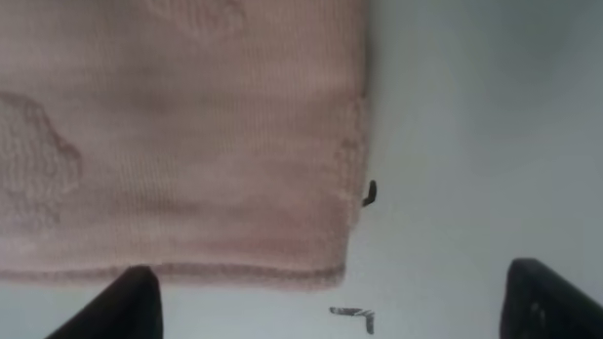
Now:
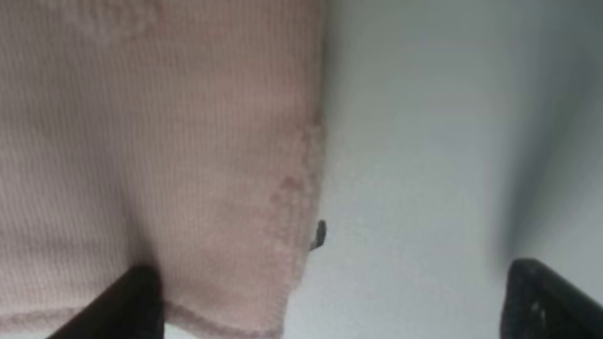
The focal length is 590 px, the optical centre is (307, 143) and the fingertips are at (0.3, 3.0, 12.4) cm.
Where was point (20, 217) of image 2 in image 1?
[140, 181]
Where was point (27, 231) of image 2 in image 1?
[145, 192]
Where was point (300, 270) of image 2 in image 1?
[357, 215]
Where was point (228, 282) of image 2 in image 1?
[302, 229]
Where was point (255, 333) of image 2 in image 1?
[324, 271]
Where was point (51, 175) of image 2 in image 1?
[165, 147]
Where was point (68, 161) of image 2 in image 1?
[178, 135]
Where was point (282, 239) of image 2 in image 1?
[344, 188]
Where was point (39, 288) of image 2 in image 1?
[149, 243]
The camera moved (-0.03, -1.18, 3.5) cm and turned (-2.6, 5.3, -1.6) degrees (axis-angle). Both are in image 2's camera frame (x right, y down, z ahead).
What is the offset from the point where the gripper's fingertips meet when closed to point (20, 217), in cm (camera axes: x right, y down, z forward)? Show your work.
Same point in image 1: (140, 181)
Lens distortion: small
Corrected for the turn = (140, 181) rotated by (2.6, -5.3, 1.6) degrees = (79, 149)
Shift in y = 149 - 217 = -68 px
Pixels from centre = 149 - 143 = 6 px
Depth = (focal length * move down - pixels from centre * move ahead) / shift = (590 * (-1.18) - 6 * 3.5) / (-68) = (-696.2 - 21) / (-68) = -717.2 / (-68) = 10.5 cm
Right of the camera = (x - centre x) * depth / focal length = (20 - 307) * 10.5 / 590 = -5.1 cm
Down from the camera = (y - centre y) * depth / focal length = (217 - 143) * 10.5 / 590 = 1.3 cm
Offset = (right, down, depth) - fingertips = (-5.1, 1.3, 10.5) - (0.3, 3.0, 12.4) = (-5.4, -1.7, -1.9) cm
Between the fingers? no
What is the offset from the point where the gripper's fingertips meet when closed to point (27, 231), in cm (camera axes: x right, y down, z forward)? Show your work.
Same point in image 1: (145, 192)
Lens distortion: small
Corrected for the turn = (145, 192) rotated by (2.6, -5.3, 1.6) degrees = (84, 161)
Shift in y = 161 - 231 = -70 px
Pixels from centre = 161 - 143 = 18 px
Depth = (focal length * move down - pixels from centre * move ahead) / shift = (590 * (-1.18) - 18 * 3.5) / (-70) = (-696.2 - 63) / (-70) = -759.2 / (-70) = 10.8 cm
Right of the camera = (x - centre x) * depth / focal length = (27 - 307) * 10.8 / 590 = -5.1 cm
Down from the camera = (y - centre y) * depth / focal length = (231 - 143) * 10.8 / 590 = 1.6 cm
Offset = (right, down, depth) - fingertips = (-5.1, 1.6, 10.8) - (0.3, 3.0, 12.4) = (-5.4, -1.4, -1.6) cm
Between the fingers? no
